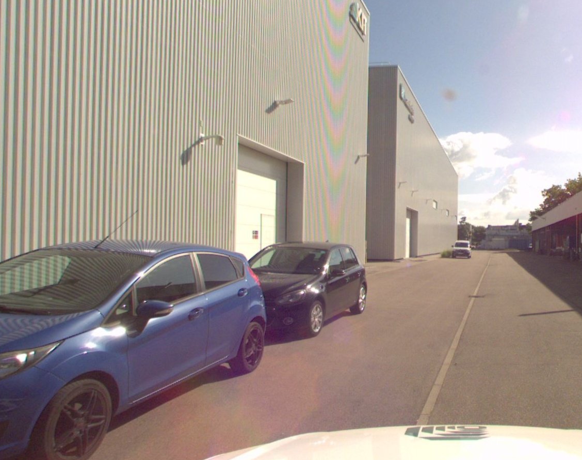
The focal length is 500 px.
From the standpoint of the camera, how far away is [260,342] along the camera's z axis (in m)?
6.24

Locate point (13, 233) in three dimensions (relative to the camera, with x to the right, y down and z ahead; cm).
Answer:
(-400, 6, 926)

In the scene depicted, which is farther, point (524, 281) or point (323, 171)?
point (323, 171)

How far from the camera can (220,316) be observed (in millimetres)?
5386

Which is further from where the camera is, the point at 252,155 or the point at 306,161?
the point at 306,161

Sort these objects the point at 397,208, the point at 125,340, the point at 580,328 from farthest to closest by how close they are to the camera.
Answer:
the point at 397,208, the point at 580,328, the point at 125,340

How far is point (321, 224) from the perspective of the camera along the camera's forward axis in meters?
21.8

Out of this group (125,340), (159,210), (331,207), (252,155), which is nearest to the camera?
(125,340)

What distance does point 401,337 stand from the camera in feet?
26.5

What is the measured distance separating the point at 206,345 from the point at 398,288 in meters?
12.0

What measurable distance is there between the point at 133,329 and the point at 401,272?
2038 centimetres

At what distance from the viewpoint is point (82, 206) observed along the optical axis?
10.5 metres

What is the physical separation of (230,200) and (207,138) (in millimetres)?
2038

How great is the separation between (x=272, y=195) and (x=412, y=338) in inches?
464

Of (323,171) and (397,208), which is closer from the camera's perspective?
(323,171)

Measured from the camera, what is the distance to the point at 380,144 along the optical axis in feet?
121

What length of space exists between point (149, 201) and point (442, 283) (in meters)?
10.7

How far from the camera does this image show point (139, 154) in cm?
1180

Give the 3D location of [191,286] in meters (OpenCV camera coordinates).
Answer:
(-0.89, 0.55, 5.44)

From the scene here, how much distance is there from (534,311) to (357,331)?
14.6 feet

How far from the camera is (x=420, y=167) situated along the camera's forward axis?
47.5 meters

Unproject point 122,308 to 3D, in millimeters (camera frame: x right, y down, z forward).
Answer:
(-1177, 585, 4285)

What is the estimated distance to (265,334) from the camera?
6332 millimetres
